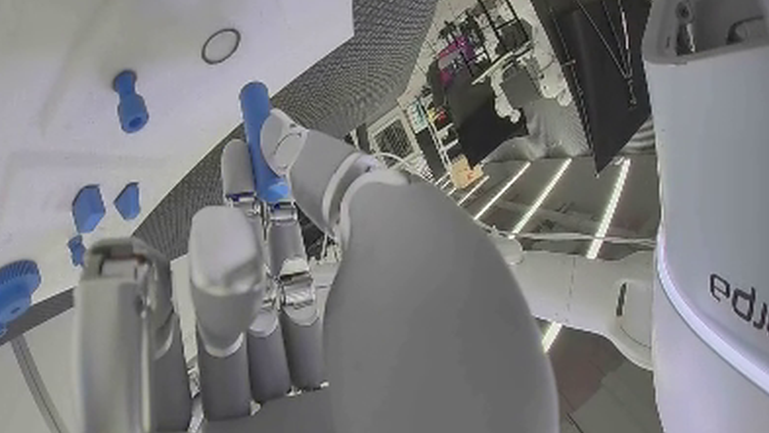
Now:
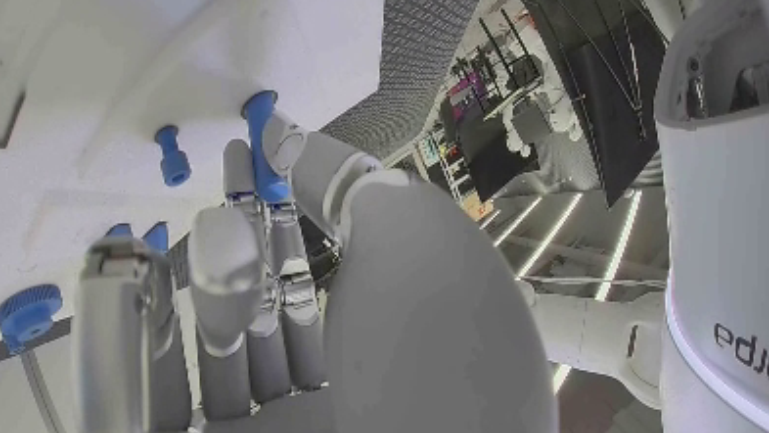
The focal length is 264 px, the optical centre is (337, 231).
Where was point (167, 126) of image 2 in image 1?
[124, 71]
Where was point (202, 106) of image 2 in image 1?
[162, 50]
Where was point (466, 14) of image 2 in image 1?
out of view
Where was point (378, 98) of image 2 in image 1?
[355, 53]
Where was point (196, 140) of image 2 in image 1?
[155, 85]
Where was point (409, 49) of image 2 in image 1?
out of view
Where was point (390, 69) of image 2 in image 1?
[365, 22]
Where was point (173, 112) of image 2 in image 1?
[130, 57]
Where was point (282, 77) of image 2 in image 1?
[245, 15]
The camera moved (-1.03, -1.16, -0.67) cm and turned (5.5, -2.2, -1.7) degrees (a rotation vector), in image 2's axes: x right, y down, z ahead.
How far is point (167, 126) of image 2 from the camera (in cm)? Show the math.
In image 1: (124, 71)
Lens distortion: too large to triangulate
Depth ≈ 10.3 cm
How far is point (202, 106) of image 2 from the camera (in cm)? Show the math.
In image 1: (162, 50)
Lens distortion: too large to triangulate
Depth ≈ 10.9 cm
